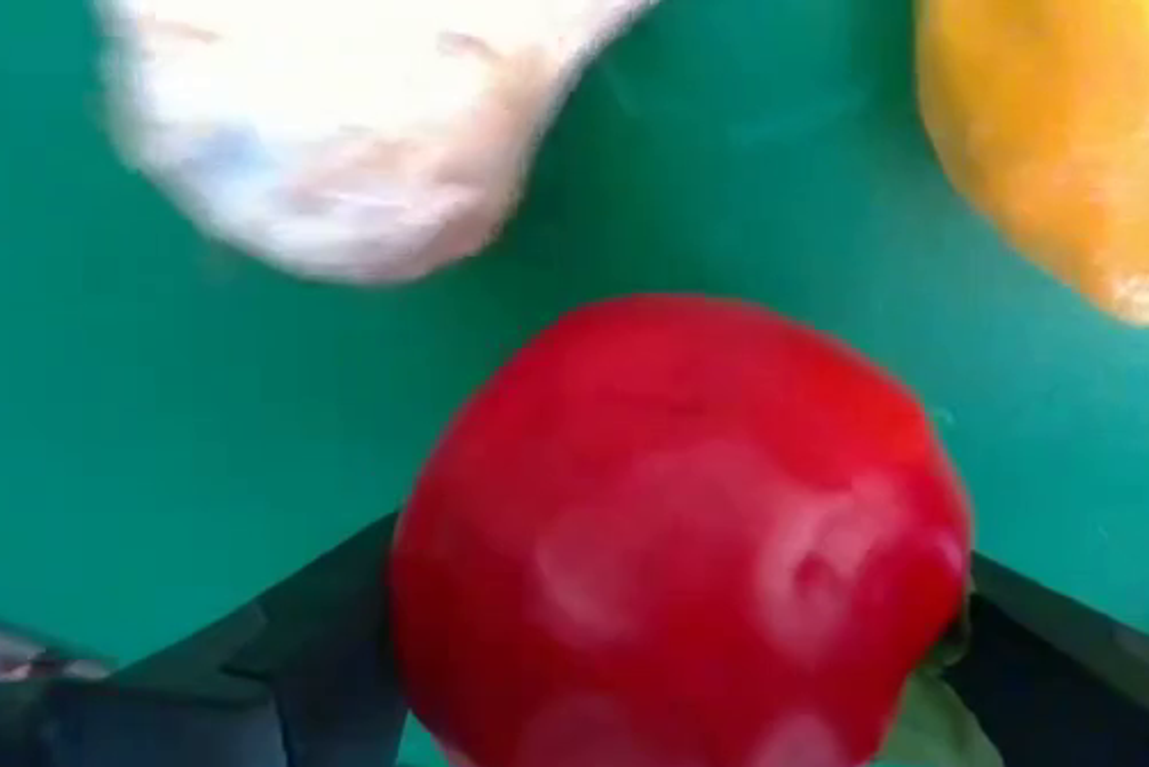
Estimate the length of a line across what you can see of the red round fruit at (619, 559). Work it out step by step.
Physical size ≈ 6.3 cm
Edges: (392, 559), (969, 559)
Size in pixels = 969 - 392 = 577 px
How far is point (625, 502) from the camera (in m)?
0.072
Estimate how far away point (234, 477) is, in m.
0.143
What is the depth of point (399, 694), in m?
0.087
